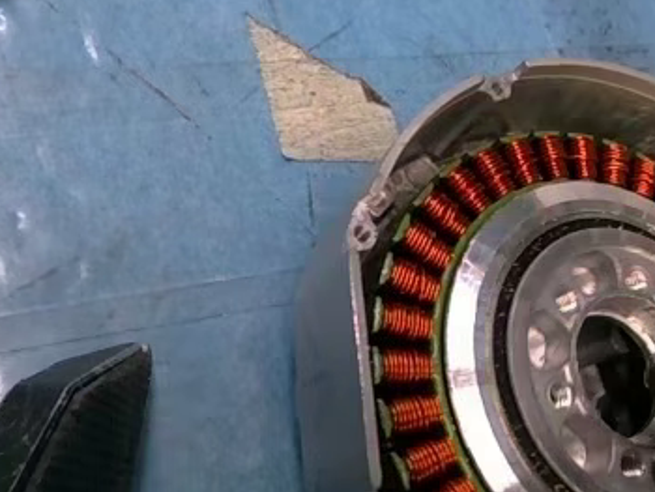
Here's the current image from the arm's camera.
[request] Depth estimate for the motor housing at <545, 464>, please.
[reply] 95 mm
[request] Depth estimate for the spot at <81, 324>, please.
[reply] 107 mm
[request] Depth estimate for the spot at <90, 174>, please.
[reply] 116 mm
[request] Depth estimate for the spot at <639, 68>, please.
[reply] 174 mm
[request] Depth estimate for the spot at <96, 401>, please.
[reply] 79 mm
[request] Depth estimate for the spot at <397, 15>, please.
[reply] 152 mm
